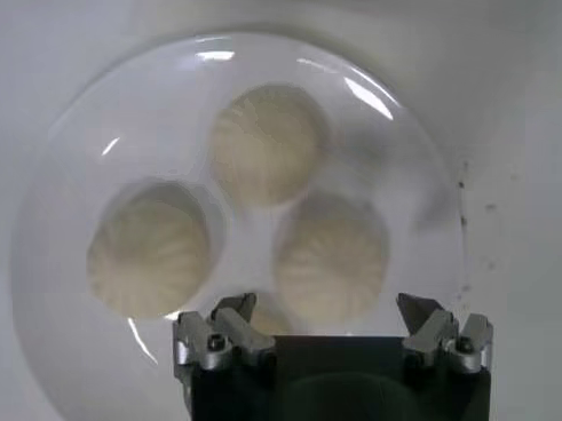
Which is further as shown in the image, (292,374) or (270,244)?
(270,244)

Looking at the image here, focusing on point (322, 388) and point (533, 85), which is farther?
point (533, 85)

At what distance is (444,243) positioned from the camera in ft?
0.928

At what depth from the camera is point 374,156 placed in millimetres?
287

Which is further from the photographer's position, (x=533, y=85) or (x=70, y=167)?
(x=533, y=85)

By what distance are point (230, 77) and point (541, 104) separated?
25.7 cm

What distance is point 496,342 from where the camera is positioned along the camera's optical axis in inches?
11.61

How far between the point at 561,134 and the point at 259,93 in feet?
0.837

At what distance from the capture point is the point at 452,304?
0.944 feet

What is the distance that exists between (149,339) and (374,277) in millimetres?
173

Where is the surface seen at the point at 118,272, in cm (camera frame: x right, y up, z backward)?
(-10.5, -4.1, -25.5)

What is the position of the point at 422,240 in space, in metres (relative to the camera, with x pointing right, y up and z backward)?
(0.110, -0.023, -0.286)

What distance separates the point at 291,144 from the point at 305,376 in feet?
0.562

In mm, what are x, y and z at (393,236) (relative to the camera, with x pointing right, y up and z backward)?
(88, -20, -289)

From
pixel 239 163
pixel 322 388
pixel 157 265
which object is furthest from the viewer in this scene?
pixel 239 163

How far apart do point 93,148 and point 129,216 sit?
0.178ft

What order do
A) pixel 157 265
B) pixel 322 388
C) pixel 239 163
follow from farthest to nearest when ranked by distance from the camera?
pixel 239 163 → pixel 157 265 → pixel 322 388

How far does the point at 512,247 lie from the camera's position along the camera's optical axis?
0.977ft

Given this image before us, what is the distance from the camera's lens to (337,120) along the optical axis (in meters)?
0.287

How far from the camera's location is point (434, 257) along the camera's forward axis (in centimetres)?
28.6

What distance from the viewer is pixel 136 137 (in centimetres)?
27.8

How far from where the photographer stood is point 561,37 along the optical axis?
0.305 meters

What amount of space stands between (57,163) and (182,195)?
0.269 feet
